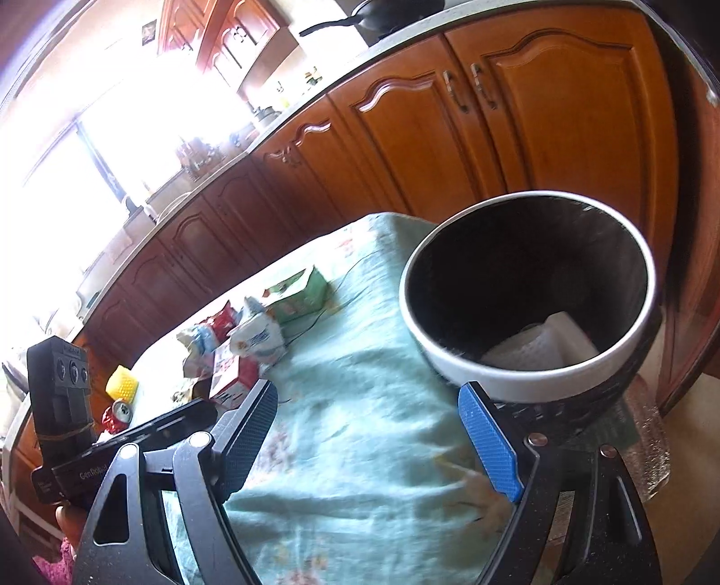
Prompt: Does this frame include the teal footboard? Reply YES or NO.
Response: NO.

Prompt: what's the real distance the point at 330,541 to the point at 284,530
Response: Measured point to point, the point at 330,541 and the point at 284,530 are 1.5 in apart.

